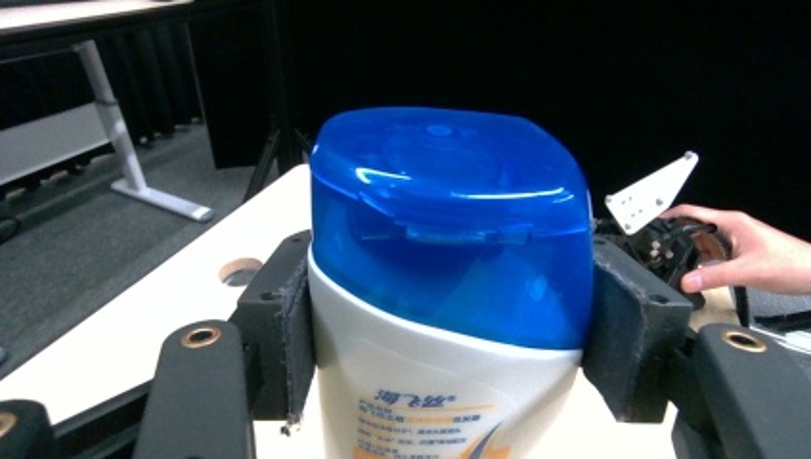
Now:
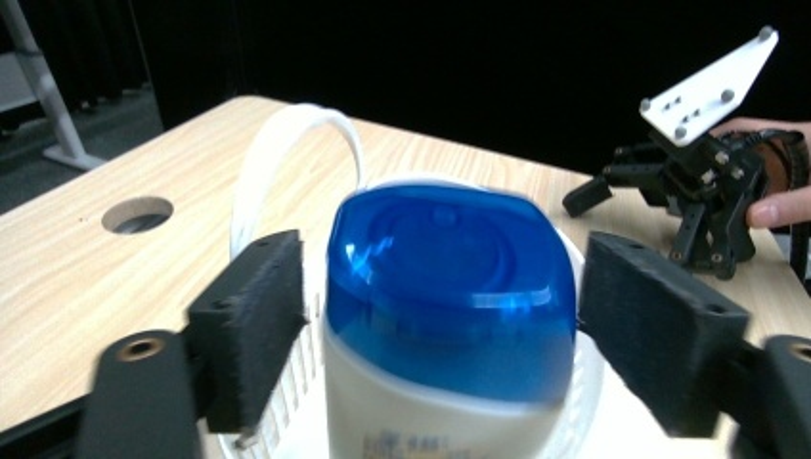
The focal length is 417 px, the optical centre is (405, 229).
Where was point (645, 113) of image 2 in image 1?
[608, 205]
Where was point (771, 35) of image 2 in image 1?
[692, 156]
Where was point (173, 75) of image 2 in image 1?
[225, 118]
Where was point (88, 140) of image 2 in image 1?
[148, 173]
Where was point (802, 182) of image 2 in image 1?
[728, 256]
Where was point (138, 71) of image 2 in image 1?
[191, 109]
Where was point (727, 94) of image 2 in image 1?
[659, 201]
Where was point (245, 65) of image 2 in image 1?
[288, 109]
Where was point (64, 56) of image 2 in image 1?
[128, 99]
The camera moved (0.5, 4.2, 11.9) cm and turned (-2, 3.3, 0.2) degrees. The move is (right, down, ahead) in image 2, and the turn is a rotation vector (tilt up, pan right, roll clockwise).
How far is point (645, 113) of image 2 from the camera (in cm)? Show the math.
Match in image 1: (608, 205)
Lens distortion: small
Without the rotation = (608, 205) rotated by (2, -3.3, -0.2) degrees = (579, 191)
Disparity in y = 191 − 113 = 78 px
Pixels from centre = 191 − 229 = -38 px
Depth = (focal length × move down − pixels from centre × move ahead) / disparity = (417 × 4.2 − (-38) × 11.9) / 78 = (1751.4 − (-452.2)) / 78 = 2203.6 / 78 = 28.3 cm
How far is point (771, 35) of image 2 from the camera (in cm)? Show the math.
Match in image 1: (692, 156)
Lens distortion: small
Without the rotation = (692, 156) rotated by (2, -3.3, -0.2) degrees = (659, 143)
Disparity in x = 659 − 771 = -112 px
Pixels from centre = 659 − 405 = 254 px
Depth = (focal length × move right − pixels from centre × move ahead) / disparity = (417 × 0.5 − 254 × 11.9) / (-112) = (208.5 − 3022.6) / (-112) = -2814.1 / (-112) = 25.1 cm
